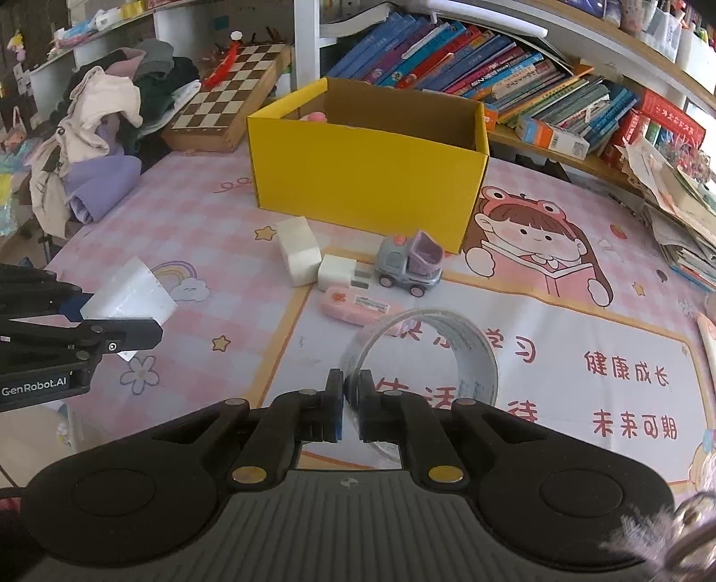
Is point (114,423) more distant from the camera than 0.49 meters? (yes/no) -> no
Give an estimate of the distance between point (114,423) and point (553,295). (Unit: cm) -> 43.2 centimeters
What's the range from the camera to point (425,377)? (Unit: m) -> 0.248 meters
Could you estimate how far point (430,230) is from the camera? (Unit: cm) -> 33.0 centimeters
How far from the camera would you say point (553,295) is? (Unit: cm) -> 30.9 centimeters
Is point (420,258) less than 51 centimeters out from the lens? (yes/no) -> yes
